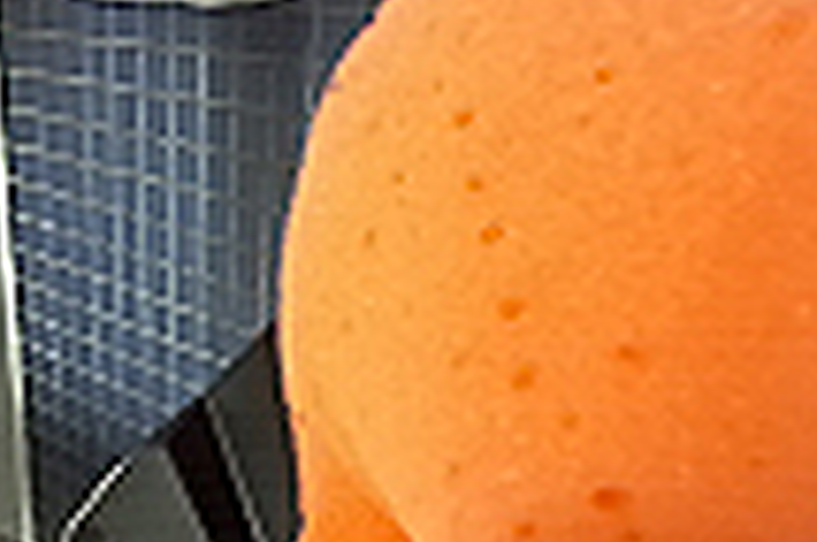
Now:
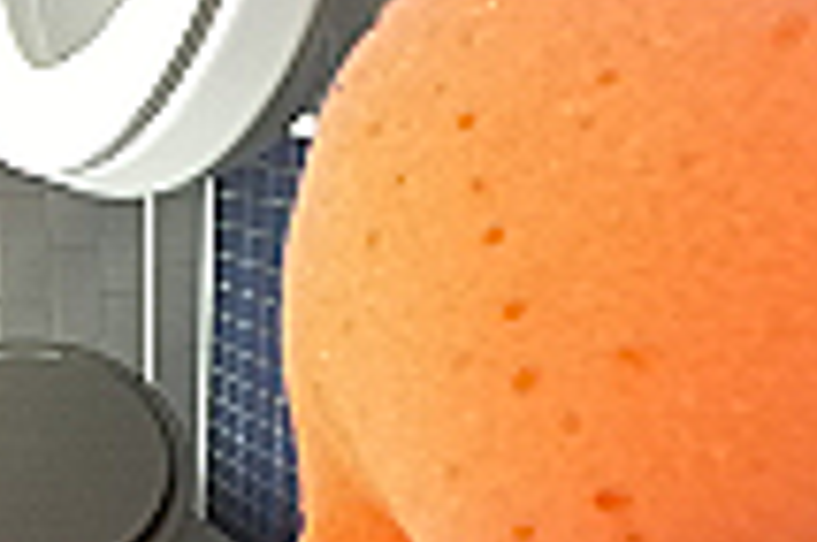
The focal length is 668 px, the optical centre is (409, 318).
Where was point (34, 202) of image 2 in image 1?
out of view
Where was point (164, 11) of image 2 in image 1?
out of view
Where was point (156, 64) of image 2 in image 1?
out of view
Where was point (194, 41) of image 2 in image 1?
out of view
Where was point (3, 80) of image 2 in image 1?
out of view
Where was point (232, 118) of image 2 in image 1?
out of view
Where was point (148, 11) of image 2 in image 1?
out of view
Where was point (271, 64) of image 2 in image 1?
out of view
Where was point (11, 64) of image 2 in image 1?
out of view
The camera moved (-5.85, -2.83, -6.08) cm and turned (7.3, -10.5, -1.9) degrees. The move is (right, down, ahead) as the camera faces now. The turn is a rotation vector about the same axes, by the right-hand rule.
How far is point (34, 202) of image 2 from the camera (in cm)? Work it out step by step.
In image 1: out of view, so can't triangulate
Depth ≈ 95.6 cm
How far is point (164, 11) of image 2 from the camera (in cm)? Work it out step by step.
In image 1: out of view, so can't triangulate
Depth ≈ 36.7 cm
